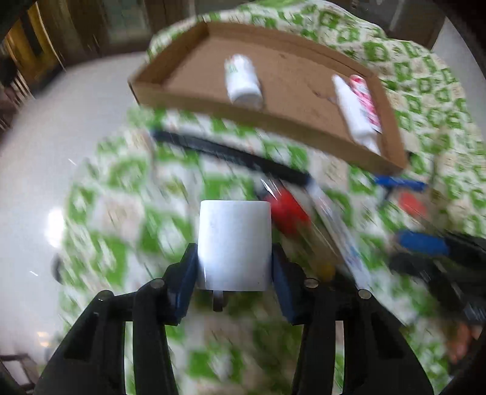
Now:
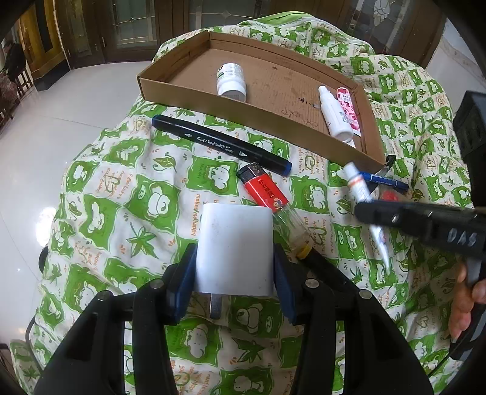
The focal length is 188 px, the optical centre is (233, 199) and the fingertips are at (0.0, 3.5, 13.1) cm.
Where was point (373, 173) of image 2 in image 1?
[393, 176]
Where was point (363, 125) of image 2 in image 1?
[382, 120]
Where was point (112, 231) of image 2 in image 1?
[125, 269]
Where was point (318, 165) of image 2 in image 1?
[338, 170]
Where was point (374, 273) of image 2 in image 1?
[393, 282]
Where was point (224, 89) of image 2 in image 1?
[233, 86]
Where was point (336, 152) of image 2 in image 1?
[357, 157]
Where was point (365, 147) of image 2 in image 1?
[386, 147]
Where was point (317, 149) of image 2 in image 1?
[336, 152]
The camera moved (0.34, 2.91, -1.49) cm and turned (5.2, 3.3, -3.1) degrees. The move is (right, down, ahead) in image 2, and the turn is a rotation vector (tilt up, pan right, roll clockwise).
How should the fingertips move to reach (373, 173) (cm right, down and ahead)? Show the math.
In image 1: (393, 176)
Lens distortion: too large to triangulate
Estimated depth: about 17.5 cm
Right of the camera: about 16.6 cm
Down from the camera: about -3.1 cm
Offset = (right, down, depth) - fingertips = (16.6, -3.1, 17.5) - (0.0, 3.5, 13.1) = (16.6, -6.6, 4.4) cm
Between the fingers? no
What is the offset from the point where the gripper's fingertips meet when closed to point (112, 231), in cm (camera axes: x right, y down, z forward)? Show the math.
In image 1: (125, 269)
Lens distortion: too large to triangulate
Estimated depth: about 11.5 cm
Right of the camera: about -8.8 cm
Down from the camera: about 2.3 cm
Offset = (right, down, depth) - fingertips = (-8.8, 2.3, 11.5) - (0.0, 3.5, 13.1) = (-8.8, -1.2, -1.6) cm
Between the fingers? no
